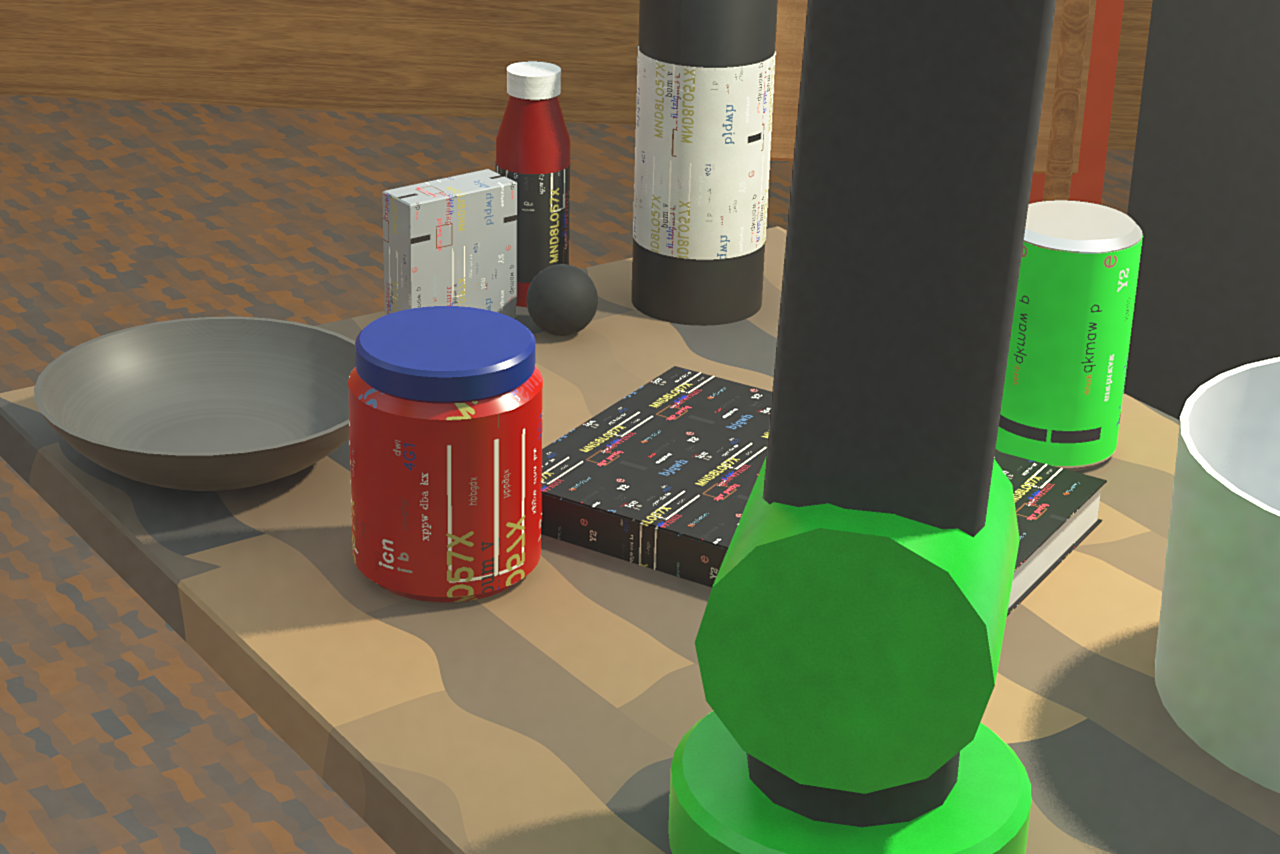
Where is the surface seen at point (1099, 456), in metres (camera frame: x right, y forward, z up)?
(0.228, 1.180, -0.015)

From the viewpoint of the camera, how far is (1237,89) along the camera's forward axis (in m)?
1.59

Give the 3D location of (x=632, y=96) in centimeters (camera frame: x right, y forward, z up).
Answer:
(-1.4, 456.5, 63.5)

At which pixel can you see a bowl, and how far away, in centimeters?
(203,400), 121.2 centimeters

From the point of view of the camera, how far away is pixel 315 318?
3647mm

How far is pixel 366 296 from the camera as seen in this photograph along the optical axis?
3.74 m

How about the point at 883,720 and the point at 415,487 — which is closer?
the point at 883,720

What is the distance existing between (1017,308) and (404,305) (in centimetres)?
34.3

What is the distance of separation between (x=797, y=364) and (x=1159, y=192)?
0.96 metres

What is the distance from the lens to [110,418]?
3.873 ft

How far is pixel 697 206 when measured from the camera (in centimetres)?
131.3

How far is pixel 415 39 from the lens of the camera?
4551 mm

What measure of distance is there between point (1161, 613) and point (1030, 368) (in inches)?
7.98

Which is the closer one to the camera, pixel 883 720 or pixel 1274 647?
pixel 883 720

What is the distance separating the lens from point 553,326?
4.288 feet

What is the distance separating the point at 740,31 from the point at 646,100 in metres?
0.07

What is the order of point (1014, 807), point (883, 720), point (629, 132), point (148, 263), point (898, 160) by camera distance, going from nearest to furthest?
1. point (898, 160)
2. point (883, 720)
3. point (1014, 807)
4. point (148, 263)
5. point (629, 132)

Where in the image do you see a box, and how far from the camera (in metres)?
(451,244), 1.292 metres

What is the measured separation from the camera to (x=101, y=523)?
112.0 centimetres
